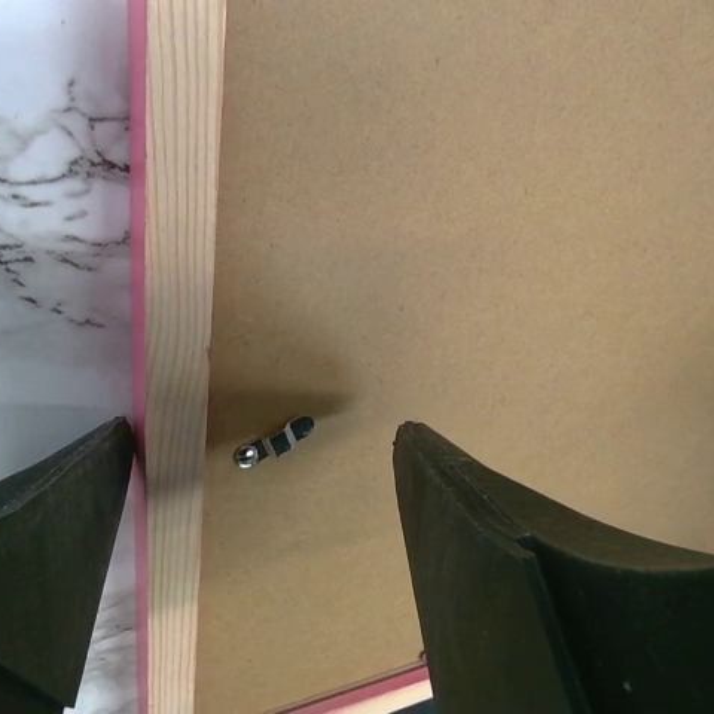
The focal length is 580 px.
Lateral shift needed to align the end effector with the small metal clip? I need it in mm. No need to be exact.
Right: 4 mm

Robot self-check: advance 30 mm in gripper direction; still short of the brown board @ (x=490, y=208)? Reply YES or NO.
YES

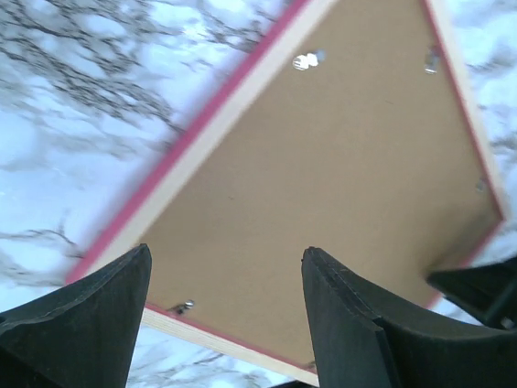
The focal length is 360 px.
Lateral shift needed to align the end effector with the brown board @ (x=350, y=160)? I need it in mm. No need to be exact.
Right: 101 mm

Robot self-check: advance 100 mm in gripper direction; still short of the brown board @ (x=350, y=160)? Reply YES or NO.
YES

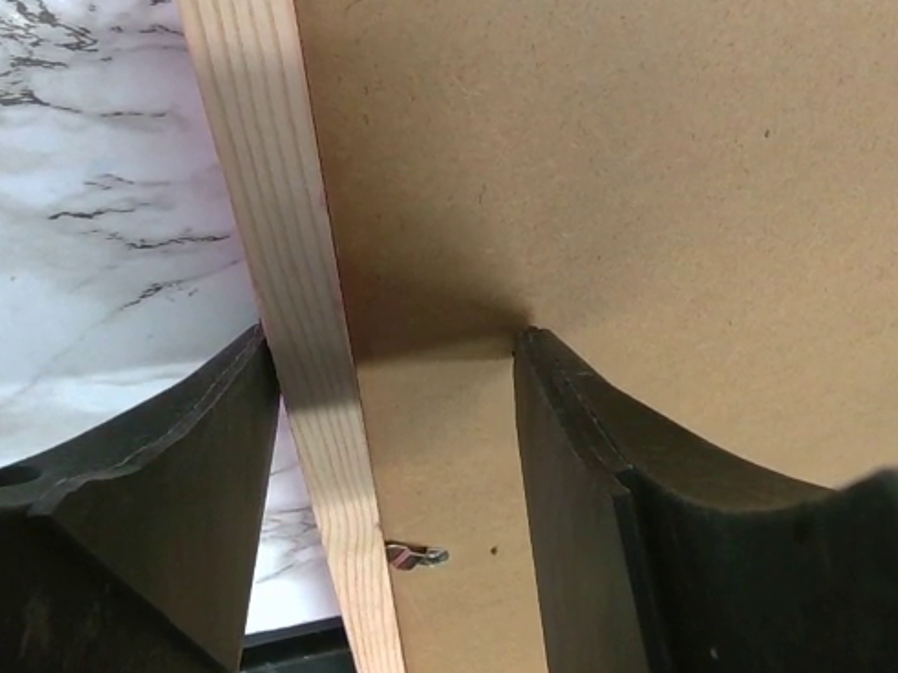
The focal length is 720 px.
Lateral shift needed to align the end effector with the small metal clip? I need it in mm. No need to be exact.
Left: 3 mm

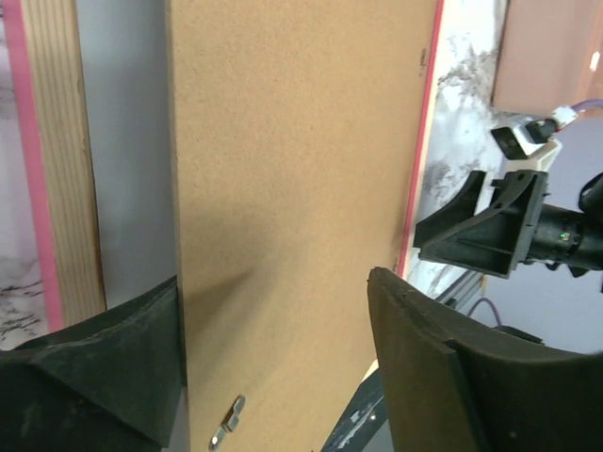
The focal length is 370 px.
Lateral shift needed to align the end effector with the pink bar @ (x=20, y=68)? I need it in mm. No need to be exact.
Left: 92 mm

